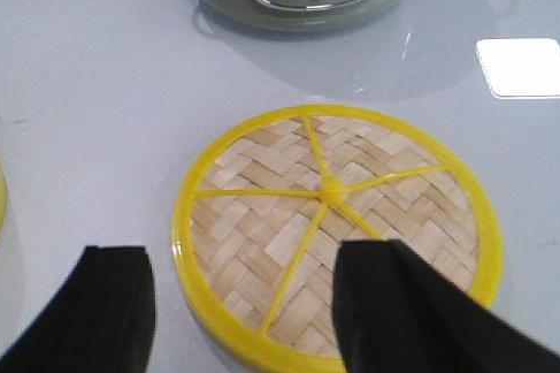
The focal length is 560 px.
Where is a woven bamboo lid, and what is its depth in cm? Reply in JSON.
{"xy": [304, 179], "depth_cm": 38.9}
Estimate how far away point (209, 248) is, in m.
0.373
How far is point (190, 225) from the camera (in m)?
0.390
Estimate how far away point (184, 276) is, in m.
0.366
